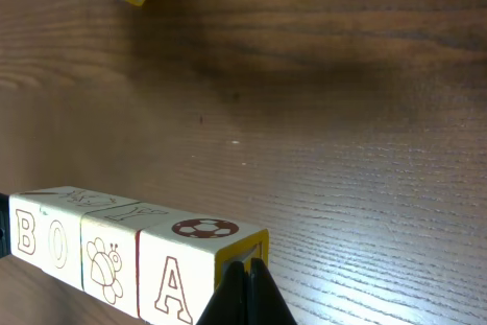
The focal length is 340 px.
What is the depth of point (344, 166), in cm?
21.1
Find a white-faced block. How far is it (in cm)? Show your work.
Pixel: (113, 226)
Endpoints: (96, 297), (140, 203)
Apparent size = √((140 - 96)² + (297 - 203)²) = 104 px
Actual size ≈ 3.8 cm
Depth = focal length × actual size / apparent size = 340 × 3.8 / 104 = 12.4 cm
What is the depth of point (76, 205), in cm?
13.7
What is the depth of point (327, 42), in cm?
21.3
